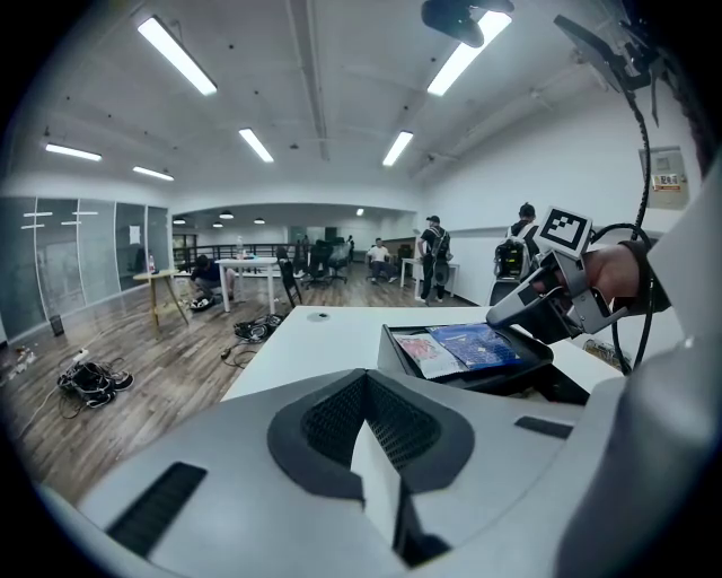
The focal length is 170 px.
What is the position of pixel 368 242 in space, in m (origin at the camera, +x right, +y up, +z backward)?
(0.167, 1.343, -5.056)

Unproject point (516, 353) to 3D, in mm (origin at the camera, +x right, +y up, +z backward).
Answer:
(224, -99, -190)

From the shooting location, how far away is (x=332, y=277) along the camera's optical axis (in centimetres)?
423.1

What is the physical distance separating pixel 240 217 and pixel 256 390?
544.0 centimetres

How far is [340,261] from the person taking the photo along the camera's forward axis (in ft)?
13.42

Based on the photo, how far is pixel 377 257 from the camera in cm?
446.9

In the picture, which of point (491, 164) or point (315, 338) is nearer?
point (315, 338)

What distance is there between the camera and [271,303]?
2141mm

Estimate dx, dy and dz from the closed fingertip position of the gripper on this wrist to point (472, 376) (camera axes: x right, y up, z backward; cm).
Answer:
(11.2, -4.5, -4.5)

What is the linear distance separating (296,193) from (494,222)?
413.8 cm

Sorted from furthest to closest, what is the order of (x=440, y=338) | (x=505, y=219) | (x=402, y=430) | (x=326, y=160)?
(x=326, y=160)
(x=505, y=219)
(x=440, y=338)
(x=402, y=430)

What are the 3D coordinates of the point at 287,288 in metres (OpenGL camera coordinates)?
(-1.048, -0.028, -2.245)

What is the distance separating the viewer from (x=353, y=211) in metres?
4.66

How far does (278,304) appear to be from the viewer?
2526 millimetres

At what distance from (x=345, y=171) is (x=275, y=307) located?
3521 millimetres

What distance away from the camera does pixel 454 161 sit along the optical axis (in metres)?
2.84

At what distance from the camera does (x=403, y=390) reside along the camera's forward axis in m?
0.08

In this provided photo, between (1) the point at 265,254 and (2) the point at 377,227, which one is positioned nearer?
(1) the point at 265,254

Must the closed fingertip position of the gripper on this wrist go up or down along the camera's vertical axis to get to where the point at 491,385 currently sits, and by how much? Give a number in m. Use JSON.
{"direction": "down", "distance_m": 0.055}

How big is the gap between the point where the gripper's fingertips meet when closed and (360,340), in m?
0.27

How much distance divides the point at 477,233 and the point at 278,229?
4.81 m

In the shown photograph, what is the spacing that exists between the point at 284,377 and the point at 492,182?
3.38 m

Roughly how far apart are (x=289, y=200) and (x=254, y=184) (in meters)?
0.99

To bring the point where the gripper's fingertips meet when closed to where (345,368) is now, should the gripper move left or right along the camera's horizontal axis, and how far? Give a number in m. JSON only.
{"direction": "left", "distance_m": 0.037}

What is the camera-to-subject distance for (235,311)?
7.080ft

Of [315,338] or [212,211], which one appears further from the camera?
[212,211]

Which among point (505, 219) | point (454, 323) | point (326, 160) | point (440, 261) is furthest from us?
point (326, 160)
